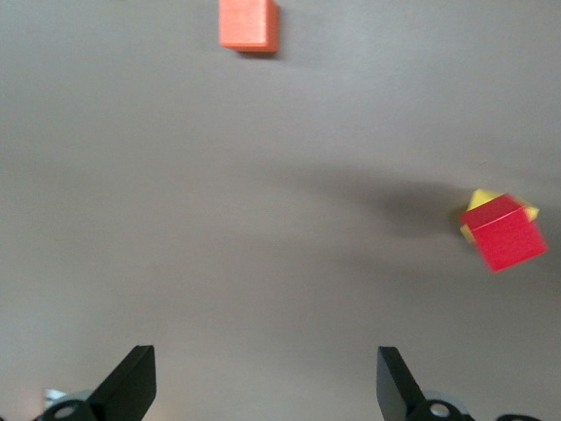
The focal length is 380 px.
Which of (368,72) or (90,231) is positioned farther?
(90,231)

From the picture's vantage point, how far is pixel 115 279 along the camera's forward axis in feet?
1.852

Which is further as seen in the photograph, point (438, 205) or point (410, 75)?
point (438, 205)

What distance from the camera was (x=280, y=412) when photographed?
0.566m

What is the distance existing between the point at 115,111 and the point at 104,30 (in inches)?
3.77

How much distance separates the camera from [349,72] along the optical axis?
0.414m

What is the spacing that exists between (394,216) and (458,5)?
231mm

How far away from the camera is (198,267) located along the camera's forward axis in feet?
1.729

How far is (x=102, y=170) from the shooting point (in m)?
0.518

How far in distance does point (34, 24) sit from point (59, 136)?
0.456ft

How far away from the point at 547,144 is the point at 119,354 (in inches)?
25.85

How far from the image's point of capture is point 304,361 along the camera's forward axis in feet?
1.742

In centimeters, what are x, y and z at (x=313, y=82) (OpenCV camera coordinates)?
(3.7, -14.5, 42.6)

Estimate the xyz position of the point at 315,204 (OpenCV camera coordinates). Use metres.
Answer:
(0.043, -0.007, 0.465)

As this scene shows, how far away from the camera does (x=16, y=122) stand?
0.528 metres

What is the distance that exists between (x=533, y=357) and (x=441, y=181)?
0.256 meters

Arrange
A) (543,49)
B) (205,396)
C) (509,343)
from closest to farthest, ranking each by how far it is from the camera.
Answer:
(543,49), (509,343), (205,396)

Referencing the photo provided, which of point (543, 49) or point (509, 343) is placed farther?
point (509, 343)

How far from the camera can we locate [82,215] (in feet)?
1.790

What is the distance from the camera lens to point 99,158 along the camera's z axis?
514mm

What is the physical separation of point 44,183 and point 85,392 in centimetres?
32.8

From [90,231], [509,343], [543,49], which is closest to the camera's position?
[543,49]

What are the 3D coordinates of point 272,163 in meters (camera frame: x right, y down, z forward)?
(-0.009, -0.057, 0.463)
